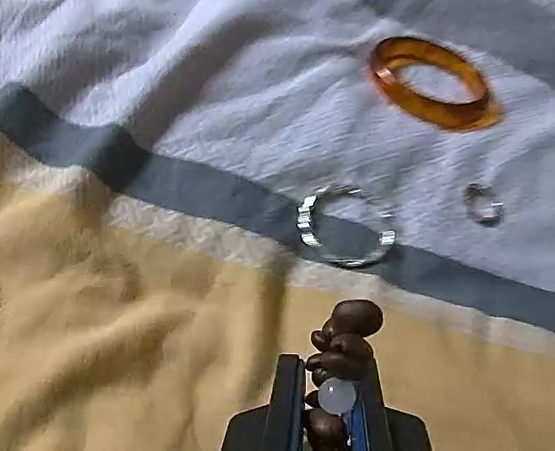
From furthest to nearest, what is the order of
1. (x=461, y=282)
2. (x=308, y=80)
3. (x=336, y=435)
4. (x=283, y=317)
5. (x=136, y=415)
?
(x=308, y=80) > (x=461, y=282) > (x=283, y=317) > (x=136, y=415) > (x=336, y=435)

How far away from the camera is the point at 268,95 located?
0.240m

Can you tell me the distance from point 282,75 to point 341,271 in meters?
0.114

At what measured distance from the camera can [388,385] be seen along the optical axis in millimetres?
168

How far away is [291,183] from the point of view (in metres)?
0.211

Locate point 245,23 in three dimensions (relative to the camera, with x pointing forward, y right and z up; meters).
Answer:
(0.266, -0.020, 0.113)

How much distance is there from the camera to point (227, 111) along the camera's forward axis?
22.6cm

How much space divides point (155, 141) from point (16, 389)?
115 millimetres

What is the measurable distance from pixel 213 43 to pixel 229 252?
12.2 centimetres

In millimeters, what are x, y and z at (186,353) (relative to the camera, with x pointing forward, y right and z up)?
(163, -31, -43)

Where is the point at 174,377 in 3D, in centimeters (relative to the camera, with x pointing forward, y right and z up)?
(15.8, -3.5, -5.0)

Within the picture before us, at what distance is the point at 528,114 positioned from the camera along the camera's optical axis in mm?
285

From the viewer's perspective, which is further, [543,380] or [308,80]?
[308,80]

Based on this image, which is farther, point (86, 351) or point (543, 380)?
point (543, 380)

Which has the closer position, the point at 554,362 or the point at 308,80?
the point at 554,362

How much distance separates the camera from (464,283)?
201 mm

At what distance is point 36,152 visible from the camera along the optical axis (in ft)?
0.625

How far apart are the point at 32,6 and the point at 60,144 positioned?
0.356ft

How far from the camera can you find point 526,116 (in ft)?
0.924

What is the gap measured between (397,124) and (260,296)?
0.123 m

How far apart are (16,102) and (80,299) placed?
0.314ft

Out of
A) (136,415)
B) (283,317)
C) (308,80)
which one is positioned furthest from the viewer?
(308,80)

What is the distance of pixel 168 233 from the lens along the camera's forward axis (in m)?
0.187
